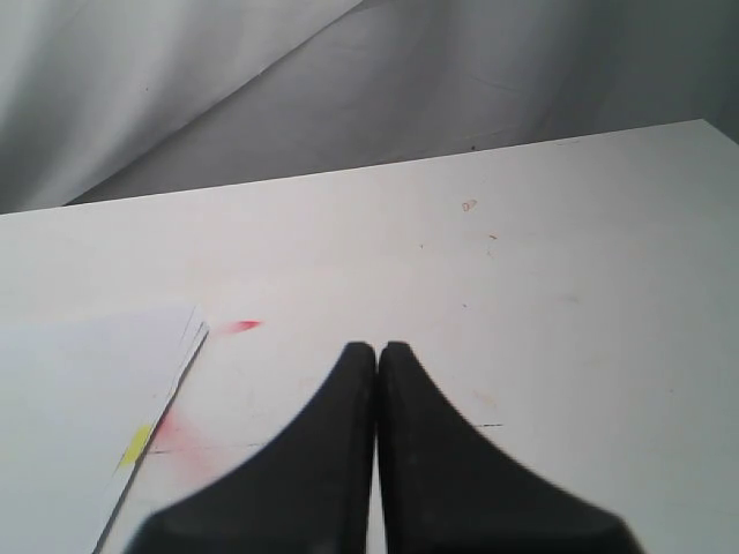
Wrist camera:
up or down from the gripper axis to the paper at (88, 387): down
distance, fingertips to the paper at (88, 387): 0.367 m
